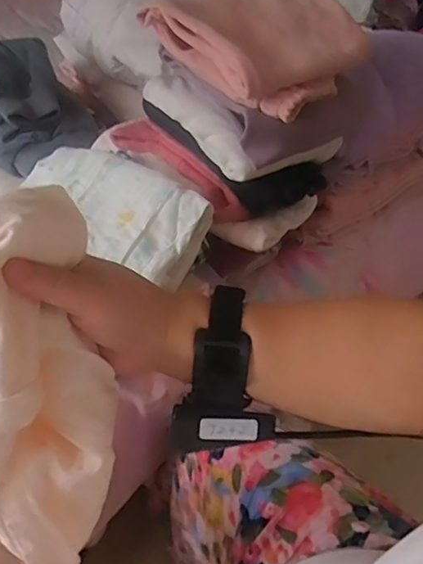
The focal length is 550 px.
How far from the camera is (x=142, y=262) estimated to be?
58.3cm

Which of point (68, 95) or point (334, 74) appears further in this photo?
point (68, 95)

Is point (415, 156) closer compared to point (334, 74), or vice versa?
point (334, 74)

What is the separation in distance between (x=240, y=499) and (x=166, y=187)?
33.7cm

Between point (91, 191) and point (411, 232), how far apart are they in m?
0.569

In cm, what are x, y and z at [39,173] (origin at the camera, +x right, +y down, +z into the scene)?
(-23.5, -14.9, 73.1)

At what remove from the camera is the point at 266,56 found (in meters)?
0.548

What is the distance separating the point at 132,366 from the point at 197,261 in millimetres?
310

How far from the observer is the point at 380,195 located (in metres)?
0.878

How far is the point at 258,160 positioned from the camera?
604 millimetres

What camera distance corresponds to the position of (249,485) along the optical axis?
555 millimetres

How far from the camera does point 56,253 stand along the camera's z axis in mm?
315

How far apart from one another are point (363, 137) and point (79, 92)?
596mm

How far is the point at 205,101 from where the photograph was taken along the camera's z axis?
2.160 feet

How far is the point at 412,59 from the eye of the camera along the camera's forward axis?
80.6 centimetres

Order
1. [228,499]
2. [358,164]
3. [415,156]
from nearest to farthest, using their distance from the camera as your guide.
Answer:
1. [228,499]
2. [358,164]
3. [415,156]

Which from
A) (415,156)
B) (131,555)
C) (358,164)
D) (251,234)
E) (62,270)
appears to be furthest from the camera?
(131,555)

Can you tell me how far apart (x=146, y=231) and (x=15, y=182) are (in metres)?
0.324

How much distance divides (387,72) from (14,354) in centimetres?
66.7

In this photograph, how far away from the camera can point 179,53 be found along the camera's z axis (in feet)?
1.991

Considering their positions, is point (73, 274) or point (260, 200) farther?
point (260, 200)

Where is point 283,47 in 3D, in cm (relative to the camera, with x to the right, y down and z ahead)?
(7.7, -24.9, 57.0)

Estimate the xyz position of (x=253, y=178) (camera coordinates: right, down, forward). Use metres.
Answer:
(0.048, -0.119, 0.623)
